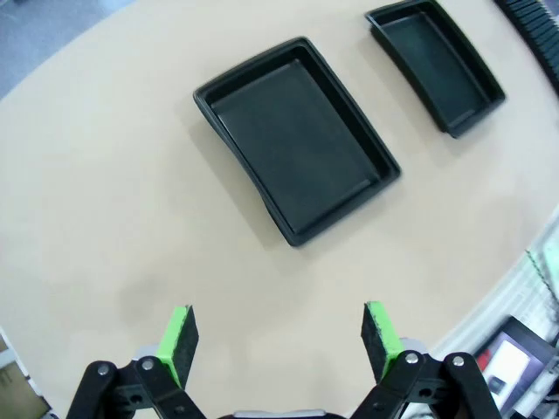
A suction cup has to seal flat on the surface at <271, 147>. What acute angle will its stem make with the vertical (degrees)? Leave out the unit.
0

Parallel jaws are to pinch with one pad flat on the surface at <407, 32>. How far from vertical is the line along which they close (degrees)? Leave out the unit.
1

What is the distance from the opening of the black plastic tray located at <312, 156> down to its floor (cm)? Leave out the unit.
2.9

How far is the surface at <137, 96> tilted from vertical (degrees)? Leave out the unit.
90

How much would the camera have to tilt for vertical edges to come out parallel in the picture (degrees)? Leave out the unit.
82

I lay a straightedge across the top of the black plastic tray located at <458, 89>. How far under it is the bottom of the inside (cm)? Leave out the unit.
2.9

